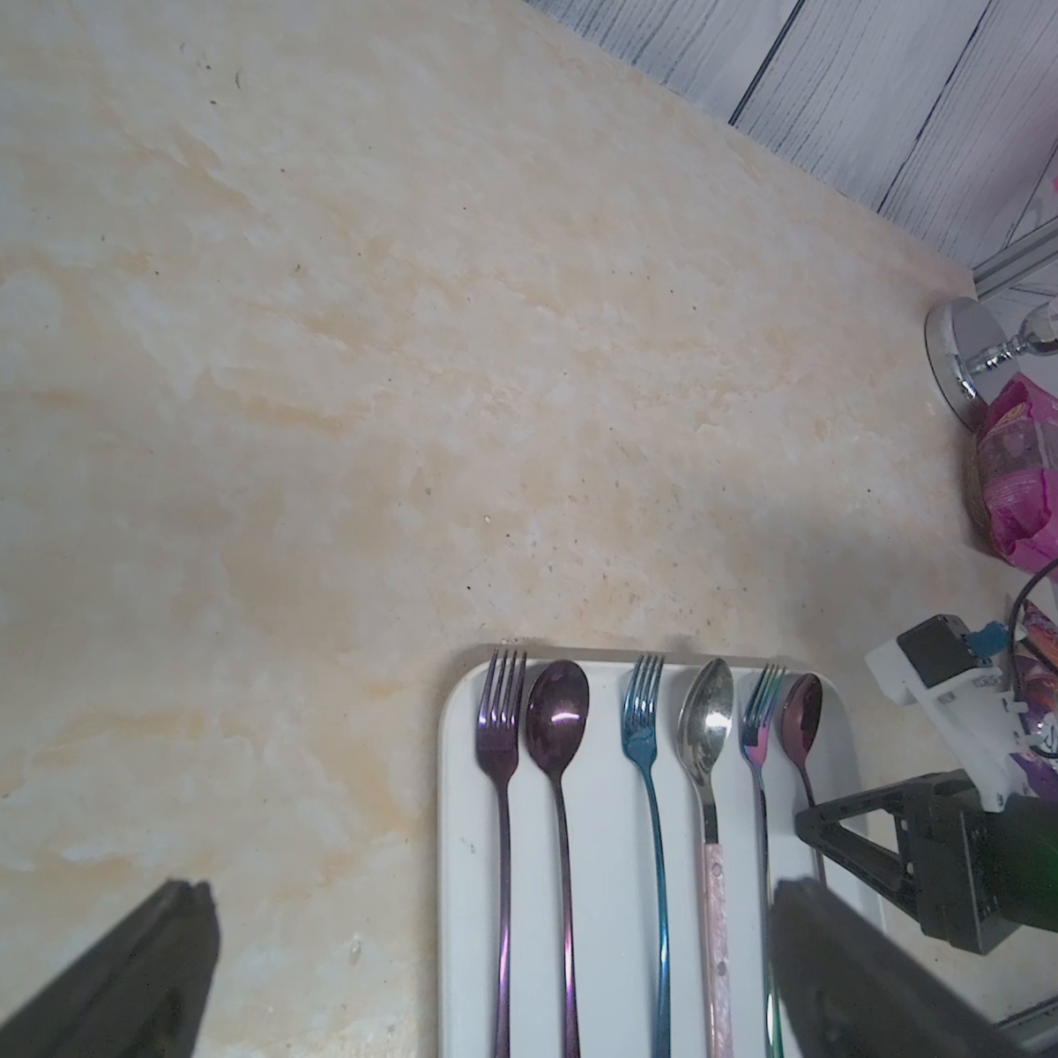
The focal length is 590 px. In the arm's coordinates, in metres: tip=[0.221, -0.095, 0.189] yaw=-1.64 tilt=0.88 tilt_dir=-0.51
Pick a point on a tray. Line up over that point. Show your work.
Tray: pixel (455, 825)
Going straight down, the gripper lands at: (267, 795)
Error right in the image ≈ 0.083 m
Error up in the image ≈ -0.014 m
Image right, in the arm's axes = (cos(yaw), sin(yaw)) = (cos(-1.64), sin(-1.64)) = (-0.069, -0.998)
Image up, in the arm's axes = (-sin(yaw), cos(yaw)) = (0.998, -0.069)
Move = error right · image right + error up · image up = 0.083 · (-0.069, -0.998) + (-0.014) · (0.998, -0.069) = (-0.020, -0.082) m
New position = tip + move = (0.221, -0.095) + (-0.020, -0.082) = (0.201, -0.177) m
Distance to move = √((-0.020)² + (-0.082)²) = 0.084 m
Lined up before moving (within 0.02 m)? 0.084 ≥ 0.02, so no
